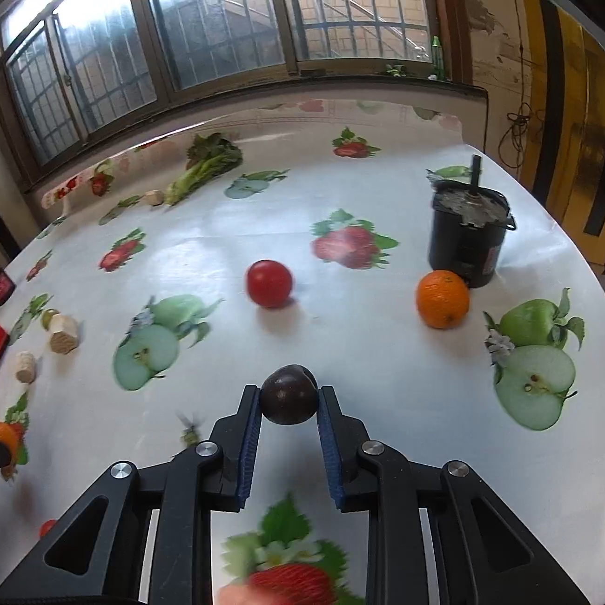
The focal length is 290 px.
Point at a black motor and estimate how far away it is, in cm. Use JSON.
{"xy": [468, 233], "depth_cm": 14.8}
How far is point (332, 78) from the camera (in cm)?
77.5
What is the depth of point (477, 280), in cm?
17.1
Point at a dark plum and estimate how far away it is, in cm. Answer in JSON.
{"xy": [289, 401], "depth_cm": 11.2}
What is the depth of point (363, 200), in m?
0.28
